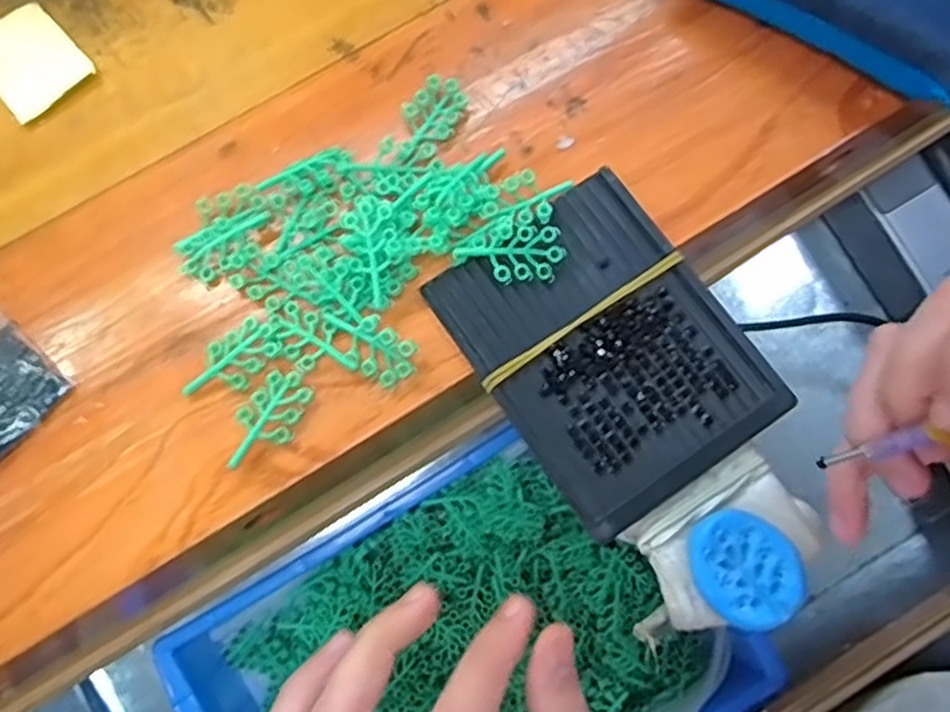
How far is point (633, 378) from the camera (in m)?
0.269
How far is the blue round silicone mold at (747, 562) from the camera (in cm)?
25.0
